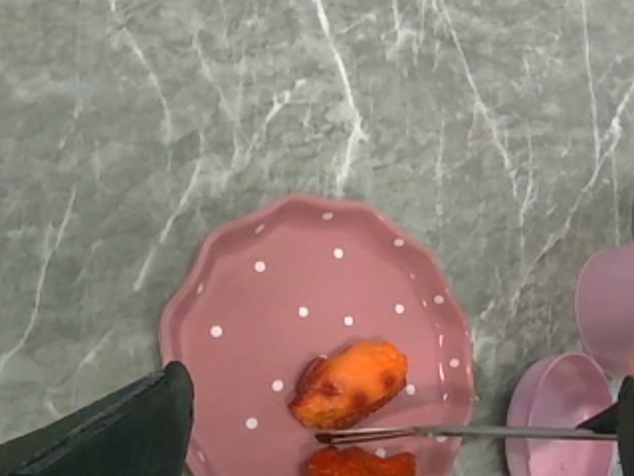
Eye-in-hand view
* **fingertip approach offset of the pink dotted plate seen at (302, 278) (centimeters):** 21
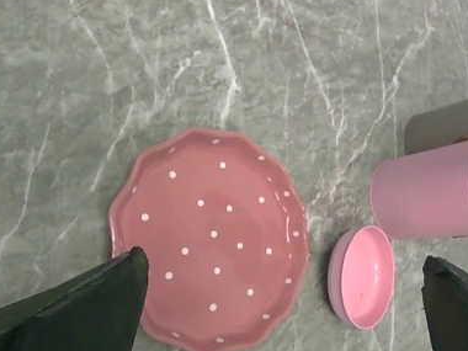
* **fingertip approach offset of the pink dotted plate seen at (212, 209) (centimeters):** 19
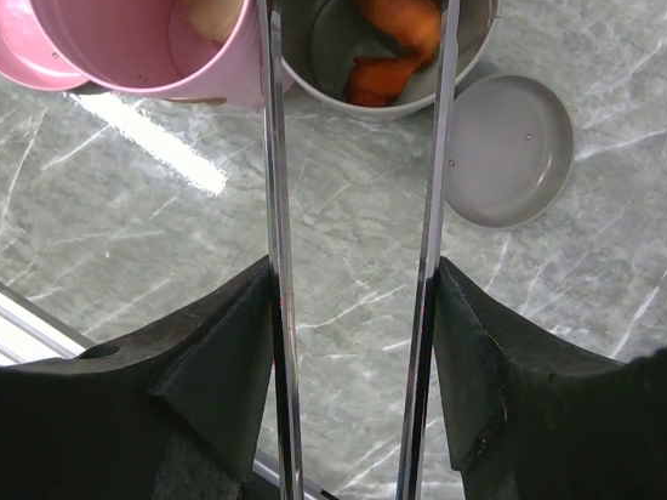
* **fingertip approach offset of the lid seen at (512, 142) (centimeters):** 19
